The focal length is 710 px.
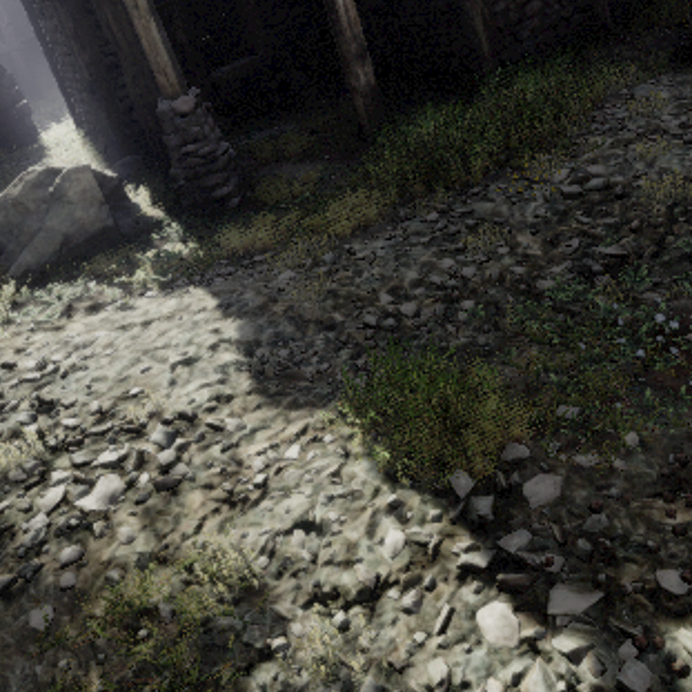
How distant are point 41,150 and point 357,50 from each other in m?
11.4

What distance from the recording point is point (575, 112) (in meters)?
8.63

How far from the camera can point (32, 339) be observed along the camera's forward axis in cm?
748

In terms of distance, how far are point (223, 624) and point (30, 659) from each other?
1058 mm

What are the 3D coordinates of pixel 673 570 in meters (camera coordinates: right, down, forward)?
(1.64, 1.07, 3.85)

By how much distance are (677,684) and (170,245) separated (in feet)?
23.9

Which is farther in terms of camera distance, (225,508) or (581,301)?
(581,301)

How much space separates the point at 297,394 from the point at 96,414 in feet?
5.40

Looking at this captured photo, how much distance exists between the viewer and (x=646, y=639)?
3.63 meters

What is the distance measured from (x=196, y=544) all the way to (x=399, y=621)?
1.38 metres

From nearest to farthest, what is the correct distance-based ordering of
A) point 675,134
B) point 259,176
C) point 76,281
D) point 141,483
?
point 141,483 → point 675,134 → point 76,281 → point 259,176

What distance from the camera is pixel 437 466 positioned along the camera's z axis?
4.85 meters

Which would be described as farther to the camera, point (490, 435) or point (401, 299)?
point (401, 299)

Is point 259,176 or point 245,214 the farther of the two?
point 259,176

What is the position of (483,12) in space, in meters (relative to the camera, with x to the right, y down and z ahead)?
(2.17, -5.23, 10.32)

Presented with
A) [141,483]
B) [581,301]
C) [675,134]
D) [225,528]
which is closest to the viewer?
[225,528]

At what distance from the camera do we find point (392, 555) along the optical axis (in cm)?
443

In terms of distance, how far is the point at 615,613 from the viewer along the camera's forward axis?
12.5 ft

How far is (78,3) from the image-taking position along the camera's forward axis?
11717mm

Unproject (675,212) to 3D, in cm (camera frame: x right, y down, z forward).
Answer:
(321, -133, 677)

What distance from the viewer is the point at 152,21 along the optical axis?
27.9 ft

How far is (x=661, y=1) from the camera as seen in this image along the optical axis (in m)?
11.2

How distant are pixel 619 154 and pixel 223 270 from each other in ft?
15.2
